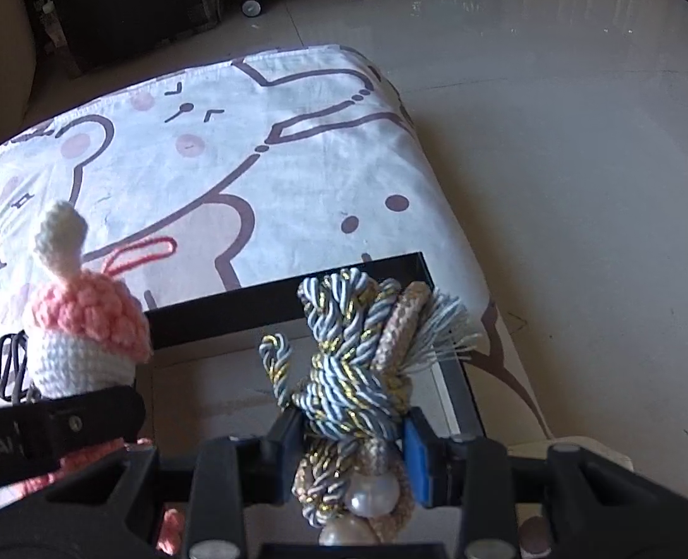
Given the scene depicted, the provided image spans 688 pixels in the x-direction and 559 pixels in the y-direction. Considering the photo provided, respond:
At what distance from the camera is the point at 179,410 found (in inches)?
11.71

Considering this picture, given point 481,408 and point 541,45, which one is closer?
point 481,408

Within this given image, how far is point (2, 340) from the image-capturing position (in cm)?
29.1

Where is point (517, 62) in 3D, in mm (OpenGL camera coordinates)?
(340, 433, -819)

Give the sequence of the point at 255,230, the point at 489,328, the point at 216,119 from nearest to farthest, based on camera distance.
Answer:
the point at 489,328 → the point at 255,230 → the point at 216,119

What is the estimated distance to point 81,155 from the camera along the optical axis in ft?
1.609

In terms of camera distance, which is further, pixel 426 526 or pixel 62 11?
pixel 62 11

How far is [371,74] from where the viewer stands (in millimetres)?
529

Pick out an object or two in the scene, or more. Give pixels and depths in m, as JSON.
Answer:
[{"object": "grey floor", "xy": [631, 180], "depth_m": 0.623}]

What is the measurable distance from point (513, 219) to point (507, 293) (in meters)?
0.119

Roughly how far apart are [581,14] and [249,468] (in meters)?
1.304

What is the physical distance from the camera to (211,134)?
1.553ft

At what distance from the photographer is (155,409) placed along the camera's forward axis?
29.6 centimetres

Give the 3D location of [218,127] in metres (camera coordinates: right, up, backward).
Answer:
(-0.135, 0.165, -0.480)

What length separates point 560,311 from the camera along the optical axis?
0.512 meters

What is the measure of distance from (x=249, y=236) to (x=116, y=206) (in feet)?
0.519

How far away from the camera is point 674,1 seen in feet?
3.594

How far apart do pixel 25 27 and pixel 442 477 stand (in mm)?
1371
